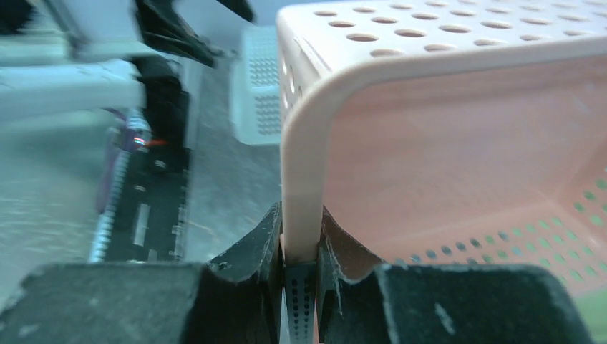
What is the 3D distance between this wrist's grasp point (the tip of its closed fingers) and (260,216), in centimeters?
36.4

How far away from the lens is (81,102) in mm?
440

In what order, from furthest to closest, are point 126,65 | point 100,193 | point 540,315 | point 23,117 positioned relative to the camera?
point 100,193 → point 126,65 → point 23,117 → point 540,315

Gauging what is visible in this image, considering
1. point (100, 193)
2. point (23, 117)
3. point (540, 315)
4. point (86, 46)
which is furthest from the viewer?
point (86, 46)

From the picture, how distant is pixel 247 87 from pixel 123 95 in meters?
0.190

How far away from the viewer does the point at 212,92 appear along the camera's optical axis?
0.663 m

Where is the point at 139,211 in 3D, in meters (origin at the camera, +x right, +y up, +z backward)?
(-0.264, -0.062, -0.500)

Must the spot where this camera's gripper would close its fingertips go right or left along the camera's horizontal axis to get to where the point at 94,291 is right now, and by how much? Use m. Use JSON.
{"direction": "left", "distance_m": 0.020}

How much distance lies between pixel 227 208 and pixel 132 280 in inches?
19.35

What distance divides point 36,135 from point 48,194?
0.498 ft

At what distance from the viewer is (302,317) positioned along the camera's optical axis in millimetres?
122

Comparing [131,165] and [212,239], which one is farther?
[131,165]

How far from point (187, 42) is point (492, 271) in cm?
38.0

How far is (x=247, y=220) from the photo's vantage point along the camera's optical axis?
1.637ft

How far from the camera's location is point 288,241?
107 mm

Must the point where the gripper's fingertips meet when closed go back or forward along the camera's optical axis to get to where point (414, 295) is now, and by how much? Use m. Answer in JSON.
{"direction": "back", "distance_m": 0.117}

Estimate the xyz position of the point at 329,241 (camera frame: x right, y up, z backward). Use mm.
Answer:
(9, -21, -96)

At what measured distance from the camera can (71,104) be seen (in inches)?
17.12

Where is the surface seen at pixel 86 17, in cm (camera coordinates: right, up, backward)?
(-49.2, 35.6, -70.1)

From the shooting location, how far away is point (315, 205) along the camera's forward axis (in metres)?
0.098

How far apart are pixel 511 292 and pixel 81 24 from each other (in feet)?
3.071

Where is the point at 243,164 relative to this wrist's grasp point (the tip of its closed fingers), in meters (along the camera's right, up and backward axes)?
(-0.104, 0.032, -0.411)

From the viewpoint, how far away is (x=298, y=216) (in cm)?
9.9

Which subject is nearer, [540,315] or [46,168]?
[540,315]

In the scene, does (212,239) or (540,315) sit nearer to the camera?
(540,315)

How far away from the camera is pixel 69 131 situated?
59.2 cm

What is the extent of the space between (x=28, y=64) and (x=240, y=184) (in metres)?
0.606
